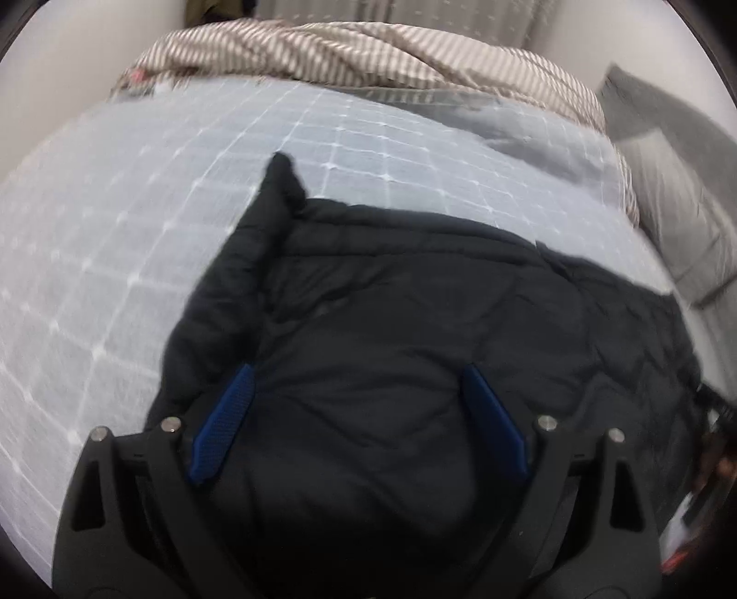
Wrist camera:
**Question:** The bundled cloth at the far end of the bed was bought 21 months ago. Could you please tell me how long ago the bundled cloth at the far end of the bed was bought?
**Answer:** It was bought 21 months ago.

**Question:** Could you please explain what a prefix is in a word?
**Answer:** A prefix is a group of letters added to the start of a word to change its meaning, such as "un" in "unhappy".

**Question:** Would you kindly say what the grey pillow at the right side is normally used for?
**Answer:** A pillow is normally used to support the head while resting or sleeping.

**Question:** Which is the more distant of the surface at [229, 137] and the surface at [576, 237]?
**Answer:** the surface at [576, 237]

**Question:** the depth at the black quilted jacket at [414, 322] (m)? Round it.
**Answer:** ~0.16 m

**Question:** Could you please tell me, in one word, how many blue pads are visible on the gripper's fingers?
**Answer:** Two

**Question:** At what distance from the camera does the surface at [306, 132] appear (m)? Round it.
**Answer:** ~0.37 m

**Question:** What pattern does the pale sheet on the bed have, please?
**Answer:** The sheet has a grid of white lines that cross to form checks.

